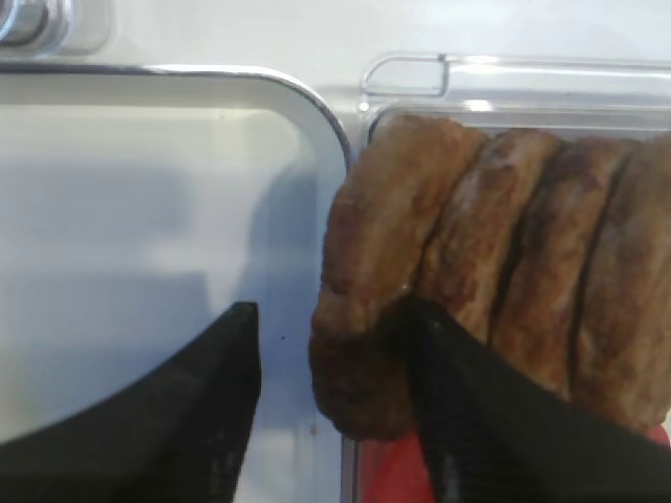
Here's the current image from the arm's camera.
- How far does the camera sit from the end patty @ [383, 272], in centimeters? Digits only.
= 11.4
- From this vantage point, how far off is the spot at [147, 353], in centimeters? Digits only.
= 18.3
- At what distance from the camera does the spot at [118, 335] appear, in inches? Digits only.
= 7.1
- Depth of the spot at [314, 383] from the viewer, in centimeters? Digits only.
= 12.1
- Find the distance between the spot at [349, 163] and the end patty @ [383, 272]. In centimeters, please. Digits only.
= 6.2
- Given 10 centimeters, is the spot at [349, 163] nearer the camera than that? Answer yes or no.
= no
